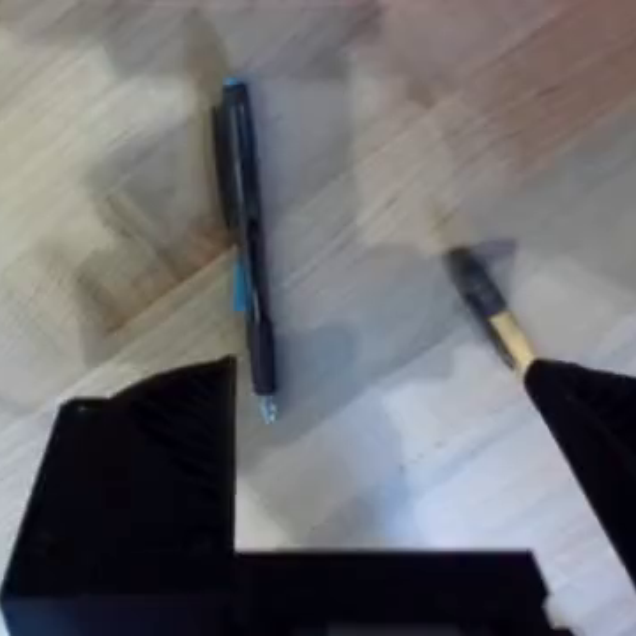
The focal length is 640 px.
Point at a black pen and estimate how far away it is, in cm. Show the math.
Position in the image: (244, 239)
Edges: (228, 80), (257, 398)
Size in pixels = √((257 − 228)² + (398 − 80)²) = 319 px
Actual size ≈ 13.1 cm
Depth = focal length × actual size ÷ size in pixels = 640 × 13.1 ÷ 319 = 26.3 cm
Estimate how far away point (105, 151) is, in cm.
24.9
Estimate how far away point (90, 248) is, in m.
0.26
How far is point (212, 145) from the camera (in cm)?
25.3
